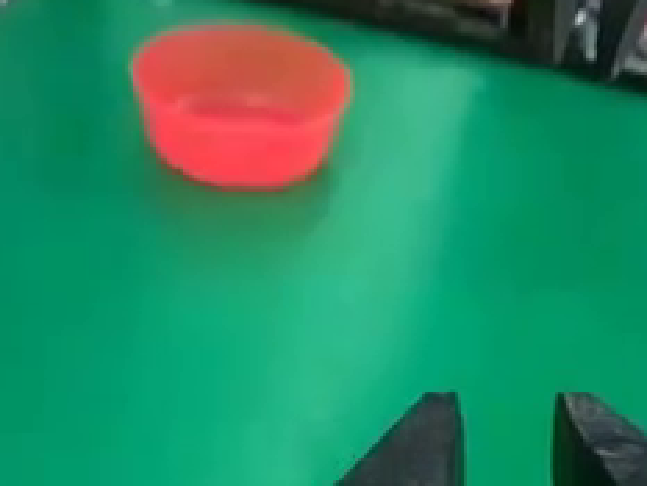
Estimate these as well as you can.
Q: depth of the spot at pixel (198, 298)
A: 41.0 centimetres
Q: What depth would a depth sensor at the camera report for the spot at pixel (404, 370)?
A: 38.6 centimetres
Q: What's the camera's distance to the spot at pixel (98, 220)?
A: 44.7 centimetres
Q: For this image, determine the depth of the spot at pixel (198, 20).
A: 62.4 centimetres
